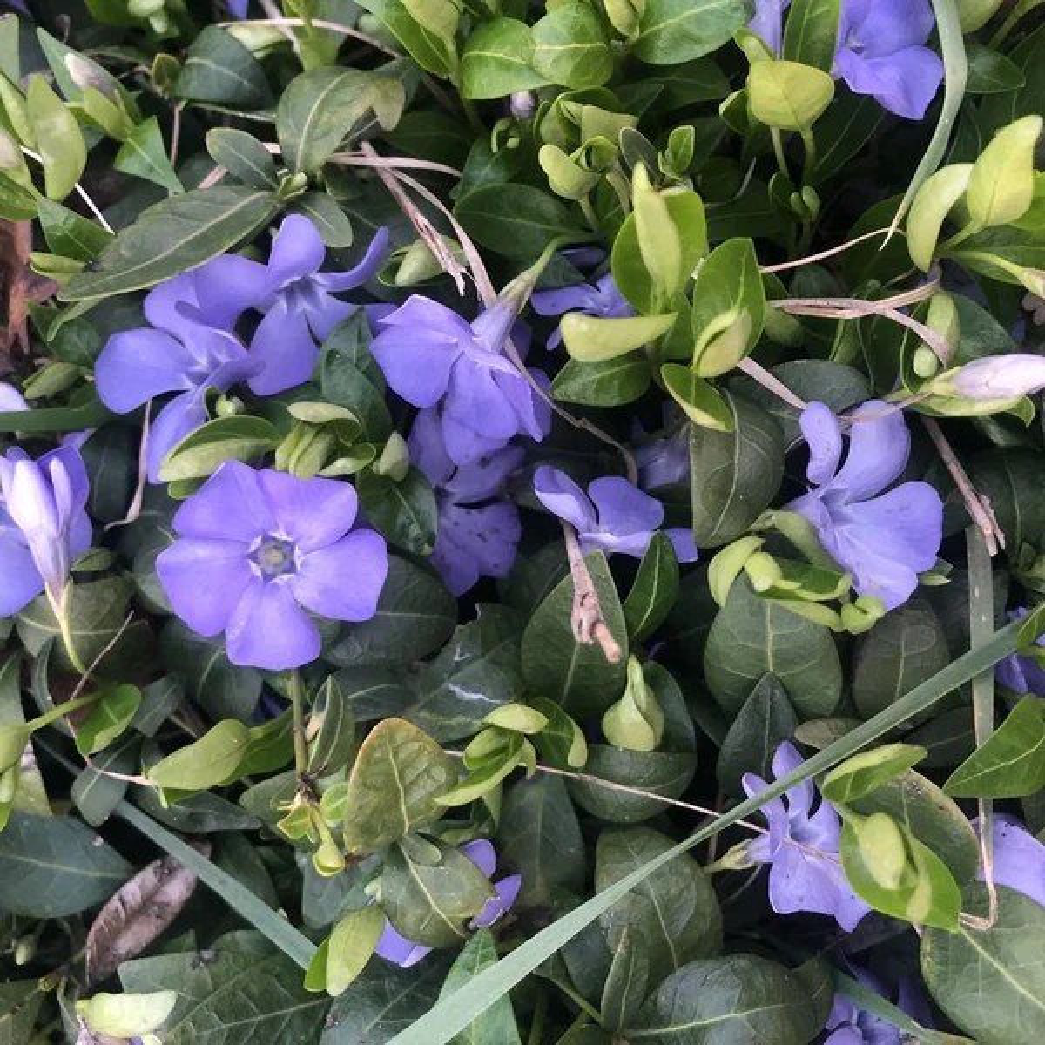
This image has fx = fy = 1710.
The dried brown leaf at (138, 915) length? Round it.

I'd put the dried brown leaf at (138, 915) at 3 cm.

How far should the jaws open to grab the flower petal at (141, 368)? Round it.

About 1 cm across.

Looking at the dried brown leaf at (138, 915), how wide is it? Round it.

1 cm

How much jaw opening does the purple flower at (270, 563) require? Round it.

That'd be about 3 cm.

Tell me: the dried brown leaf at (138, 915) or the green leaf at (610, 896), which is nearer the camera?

Pretty sure it's the green leaf.

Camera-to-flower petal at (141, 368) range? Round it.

It's 25 cm away.

